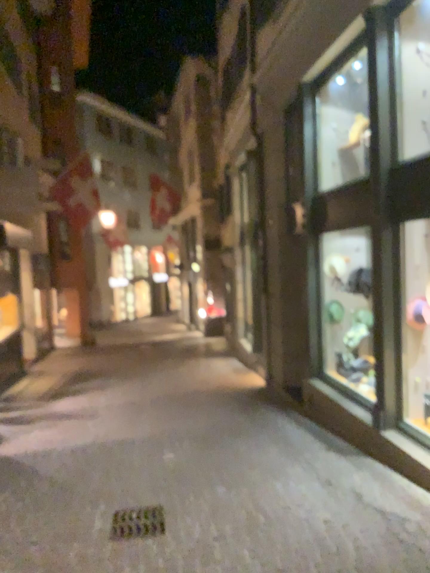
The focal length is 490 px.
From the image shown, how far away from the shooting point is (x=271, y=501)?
12.1 ft

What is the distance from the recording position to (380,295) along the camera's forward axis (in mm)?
4488

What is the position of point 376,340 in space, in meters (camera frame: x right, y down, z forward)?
(1.53, 0.57, 4.59)

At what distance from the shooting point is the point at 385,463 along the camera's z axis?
4305mm

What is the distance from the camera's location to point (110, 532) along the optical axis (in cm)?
336

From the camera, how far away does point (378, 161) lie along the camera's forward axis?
14.4 ft

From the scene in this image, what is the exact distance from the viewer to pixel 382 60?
439cm

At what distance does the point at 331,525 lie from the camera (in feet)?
10.6

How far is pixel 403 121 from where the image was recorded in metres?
4.41

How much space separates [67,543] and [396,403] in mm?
3016

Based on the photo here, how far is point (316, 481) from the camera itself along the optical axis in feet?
13.1

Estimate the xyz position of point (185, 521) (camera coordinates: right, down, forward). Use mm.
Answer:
(-200, 1712, 3453)

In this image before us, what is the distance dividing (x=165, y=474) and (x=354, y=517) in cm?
172

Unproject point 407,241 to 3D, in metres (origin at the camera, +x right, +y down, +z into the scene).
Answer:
(1.72, -0.34, 4.33)
